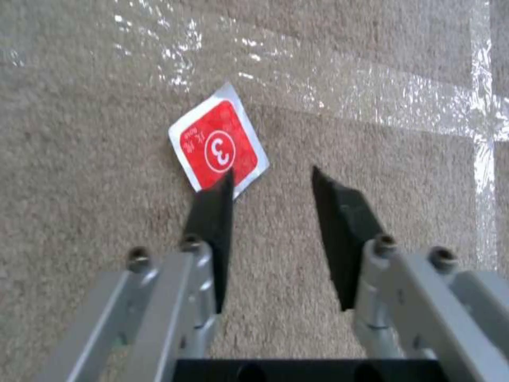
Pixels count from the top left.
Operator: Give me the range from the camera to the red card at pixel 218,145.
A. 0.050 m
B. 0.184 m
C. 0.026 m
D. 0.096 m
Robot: B
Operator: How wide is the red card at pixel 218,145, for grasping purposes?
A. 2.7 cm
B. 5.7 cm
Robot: B
